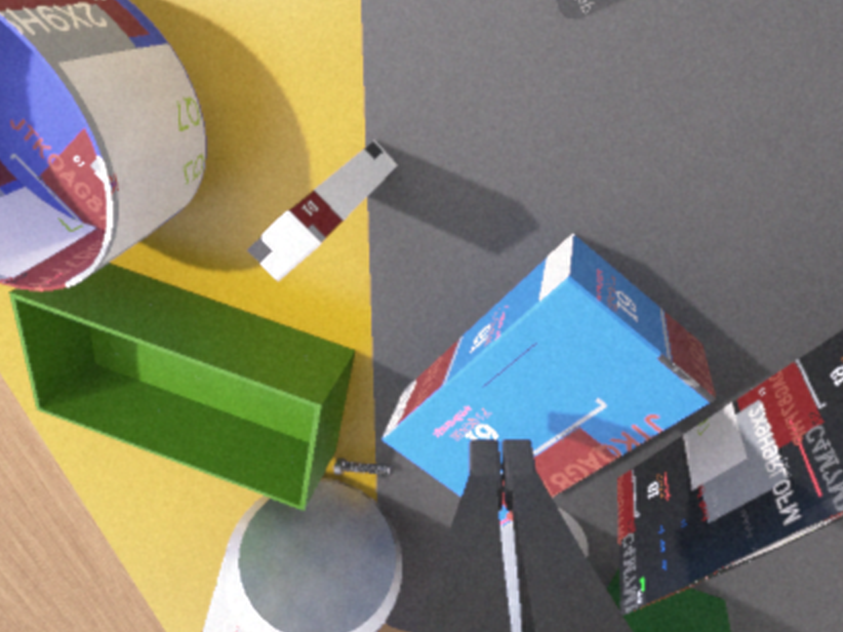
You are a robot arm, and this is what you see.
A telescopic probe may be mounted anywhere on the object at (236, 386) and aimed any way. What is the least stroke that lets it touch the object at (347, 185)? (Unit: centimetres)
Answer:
6.1 cm.
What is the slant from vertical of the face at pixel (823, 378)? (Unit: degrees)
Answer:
0 degrees.
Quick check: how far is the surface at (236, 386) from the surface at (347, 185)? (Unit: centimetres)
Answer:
12.5 cm.
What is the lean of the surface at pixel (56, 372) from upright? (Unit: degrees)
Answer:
0 degrees.
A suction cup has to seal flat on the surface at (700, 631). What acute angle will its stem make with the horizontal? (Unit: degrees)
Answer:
0 degrees.
